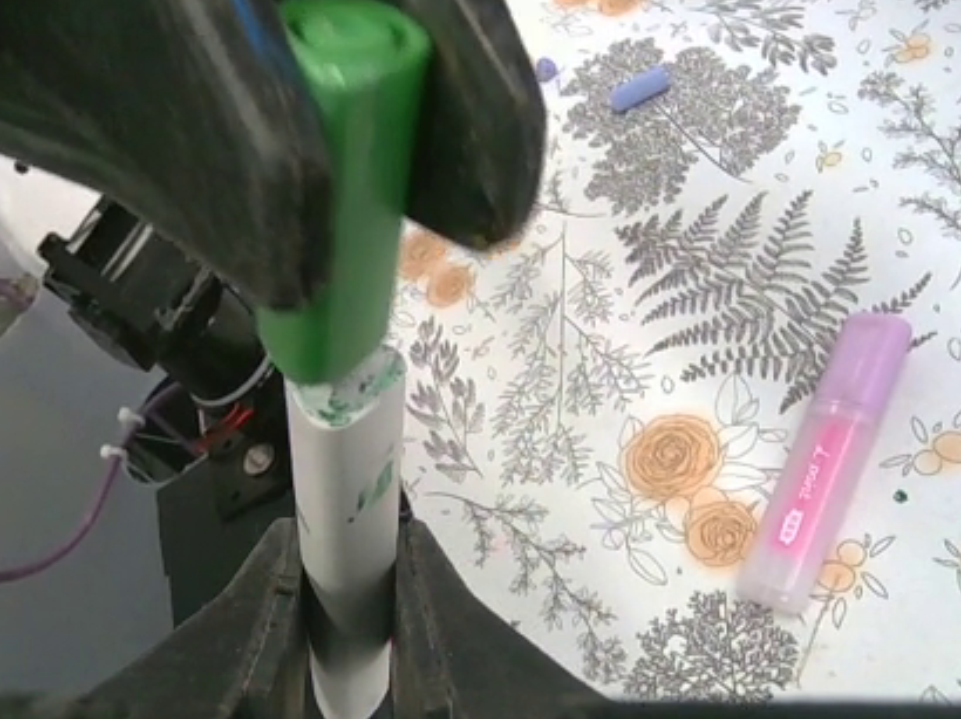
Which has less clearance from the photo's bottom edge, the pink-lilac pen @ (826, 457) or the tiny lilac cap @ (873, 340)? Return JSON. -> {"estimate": "the pink-lilac pen"}
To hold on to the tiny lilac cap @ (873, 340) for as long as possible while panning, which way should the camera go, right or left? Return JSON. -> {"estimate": "right"}
